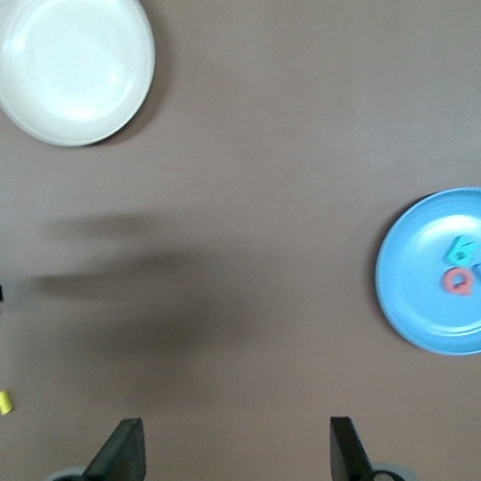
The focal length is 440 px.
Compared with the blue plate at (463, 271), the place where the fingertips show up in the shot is lower.
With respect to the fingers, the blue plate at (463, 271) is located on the right.
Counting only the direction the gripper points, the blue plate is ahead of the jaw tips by 35.9 centimetres.
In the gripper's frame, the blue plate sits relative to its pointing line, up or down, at 2.1 centimetres up.
